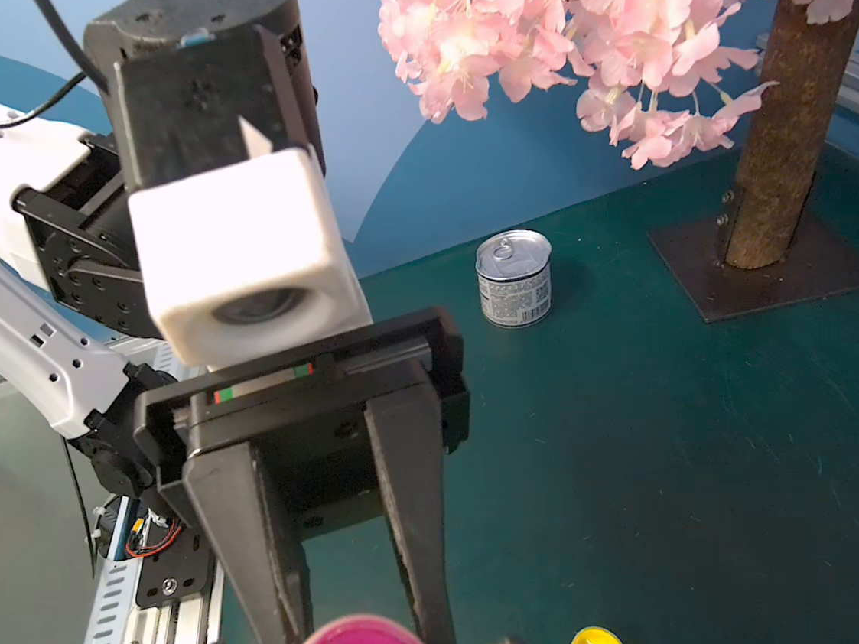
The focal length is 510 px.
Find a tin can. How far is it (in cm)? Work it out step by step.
Position in the image: (512, 258)
Opposite edges: (514, 230), (514, 327)
Span in pixels = 327 − 230 = 97 px
Real span ≈ 9.8 cm
Depth = focal length × real span / span in pixels = 510 × 9.8 / 97 = 51.5 cm
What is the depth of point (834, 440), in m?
0.379
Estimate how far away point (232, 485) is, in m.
0.141
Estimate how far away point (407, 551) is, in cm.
13.0
